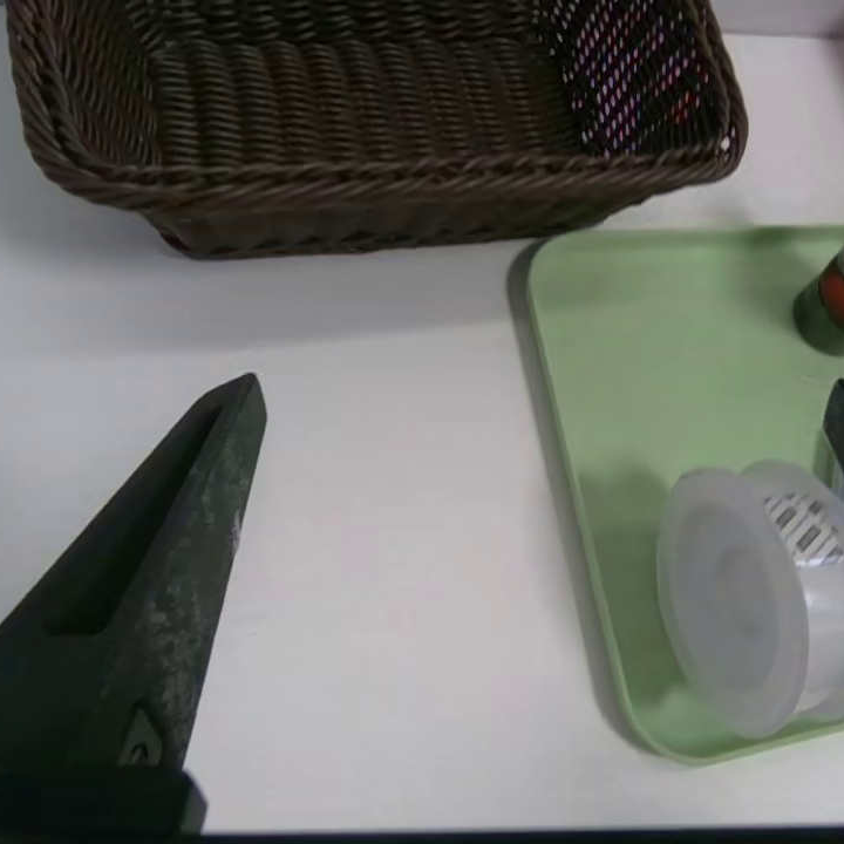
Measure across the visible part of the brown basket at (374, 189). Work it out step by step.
Actual size ≈ 29.3 cm
Edge pixels: (24, 129), (747, 129)
Size in the image = 747 − 24 = 723 px
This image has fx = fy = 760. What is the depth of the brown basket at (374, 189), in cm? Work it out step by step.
Depth = focal length × actual size ÷ size in the image = 760 × 29.3 ÷ 723 = 30.8 cm
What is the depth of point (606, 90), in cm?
41.8
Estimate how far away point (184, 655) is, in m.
0.09
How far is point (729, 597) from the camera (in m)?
0.30
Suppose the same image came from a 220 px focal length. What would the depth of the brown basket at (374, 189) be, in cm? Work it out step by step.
Depth = focal length × actual size ÷ size in the image = 220 × 29.3 ÷ 723 = 8.9 cm
